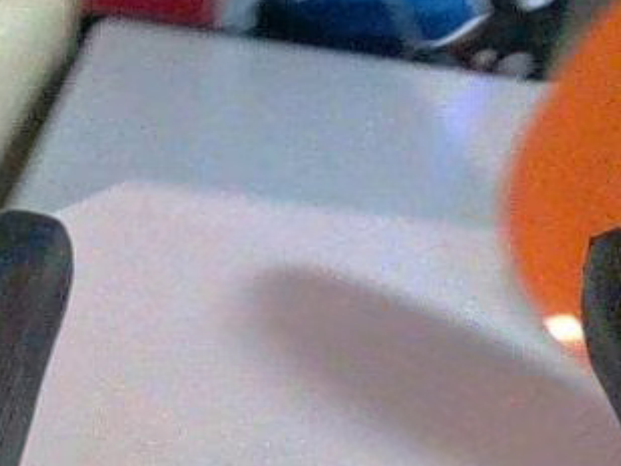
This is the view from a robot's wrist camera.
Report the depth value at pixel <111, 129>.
53.9 cm
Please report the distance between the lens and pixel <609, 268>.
9.8 cm
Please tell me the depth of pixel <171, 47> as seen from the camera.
77.5 cm
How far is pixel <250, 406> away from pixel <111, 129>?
28.6 cm
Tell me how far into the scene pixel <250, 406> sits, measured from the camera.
31.0 cm
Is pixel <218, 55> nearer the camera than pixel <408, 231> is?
no
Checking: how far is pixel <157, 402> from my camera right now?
30.1 cm
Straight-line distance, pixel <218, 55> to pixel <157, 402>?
53.3 cm
